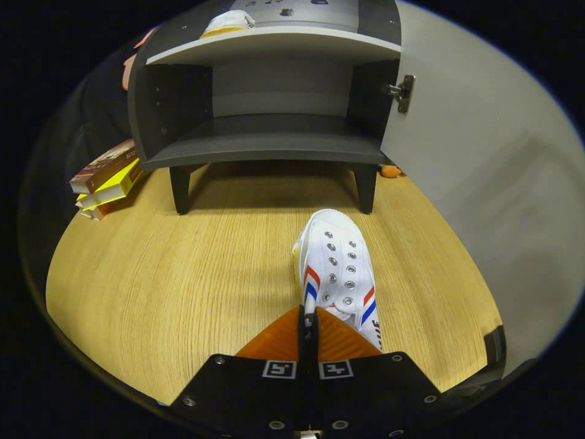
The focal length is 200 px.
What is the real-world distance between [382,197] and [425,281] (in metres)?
0.21

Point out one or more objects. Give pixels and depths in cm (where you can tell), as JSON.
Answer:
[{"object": "shoe cabinet", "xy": [267, 97], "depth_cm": 39.5}, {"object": "white shoe", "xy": [337, 268]}, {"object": "wooden desk", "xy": [170, 274], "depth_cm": 22.3}]

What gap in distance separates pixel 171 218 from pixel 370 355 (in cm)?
35.0

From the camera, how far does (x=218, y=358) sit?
6.4 centimetres

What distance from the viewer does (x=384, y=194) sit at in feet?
1.22

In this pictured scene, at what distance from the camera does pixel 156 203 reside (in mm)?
336

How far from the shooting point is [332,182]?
389 millimetres

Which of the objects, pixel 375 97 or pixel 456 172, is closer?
pixel 456 172

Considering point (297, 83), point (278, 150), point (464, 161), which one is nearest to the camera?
point (464, 161)

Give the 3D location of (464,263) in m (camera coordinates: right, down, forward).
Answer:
(0.287, 0.083, 0.234)

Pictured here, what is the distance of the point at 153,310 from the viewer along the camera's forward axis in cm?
18.1

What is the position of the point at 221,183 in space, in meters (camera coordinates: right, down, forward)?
(-0.144, -0.084, 0.381)

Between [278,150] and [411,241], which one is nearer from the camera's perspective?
[278,150]

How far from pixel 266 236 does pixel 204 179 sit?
0.756 feet

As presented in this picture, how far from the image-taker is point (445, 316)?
17.1 cm

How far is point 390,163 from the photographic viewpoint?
23.8 cm

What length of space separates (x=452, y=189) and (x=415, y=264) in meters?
0.16

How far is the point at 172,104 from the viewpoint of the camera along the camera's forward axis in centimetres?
22.8
